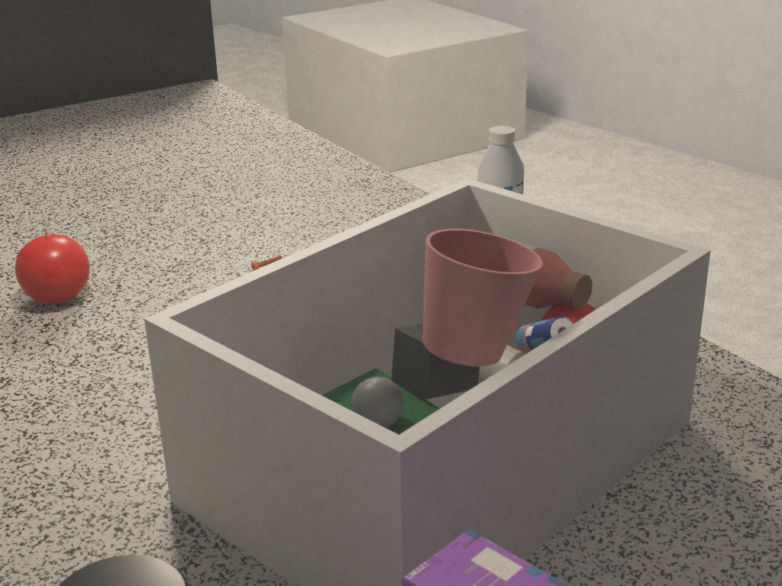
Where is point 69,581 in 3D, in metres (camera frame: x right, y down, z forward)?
(-0.178, 0.160, 0.598)

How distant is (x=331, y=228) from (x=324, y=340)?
0.446 metres

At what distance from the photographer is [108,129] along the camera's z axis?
5.767 ft

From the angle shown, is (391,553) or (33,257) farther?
(33,257)

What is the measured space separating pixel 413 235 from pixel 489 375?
162mm

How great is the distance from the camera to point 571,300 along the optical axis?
0.919 meters

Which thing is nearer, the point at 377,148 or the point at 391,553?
the point at 391,553

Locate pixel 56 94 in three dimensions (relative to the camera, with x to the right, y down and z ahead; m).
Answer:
(-0.577, -0.343, 1.864)

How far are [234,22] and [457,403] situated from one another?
5.172m

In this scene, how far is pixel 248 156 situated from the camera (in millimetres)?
1625

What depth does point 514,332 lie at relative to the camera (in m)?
1.064

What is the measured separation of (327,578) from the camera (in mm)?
757

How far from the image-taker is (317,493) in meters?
0.727

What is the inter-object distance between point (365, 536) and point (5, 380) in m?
0.513

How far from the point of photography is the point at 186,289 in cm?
123.0

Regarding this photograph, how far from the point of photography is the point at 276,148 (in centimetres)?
165.6

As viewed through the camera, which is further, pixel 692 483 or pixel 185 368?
pixel 692 483
